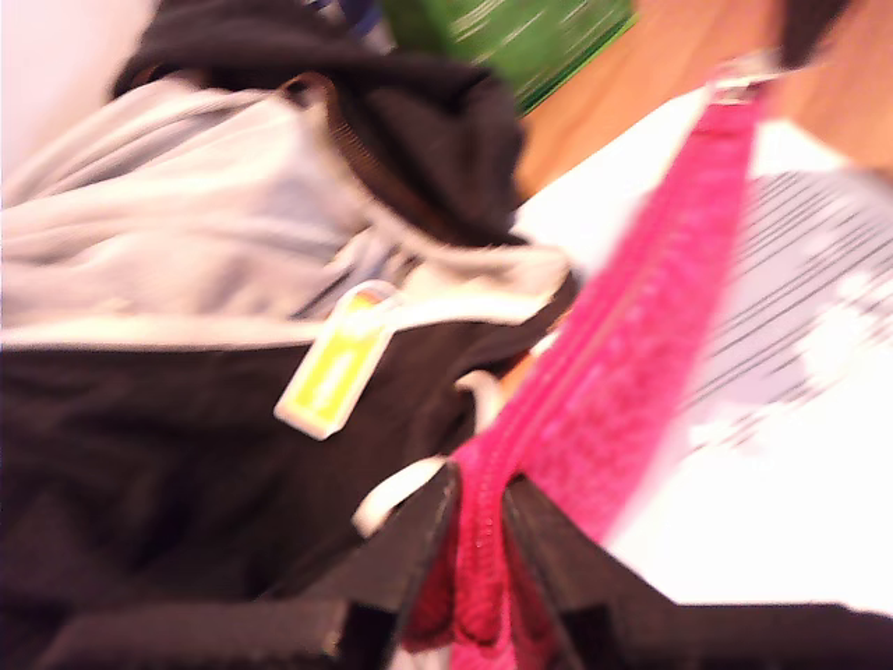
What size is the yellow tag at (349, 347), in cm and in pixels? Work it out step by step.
Physical size ≈ 11.3 cm
Opposite edges: (301, 430), (387, 284)
Apparent size = √((387 - 301)² + (430 - 284)²) = 169 px
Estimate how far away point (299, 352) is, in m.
0.385
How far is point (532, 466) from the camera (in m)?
0.119
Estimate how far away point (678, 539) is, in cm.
29.9
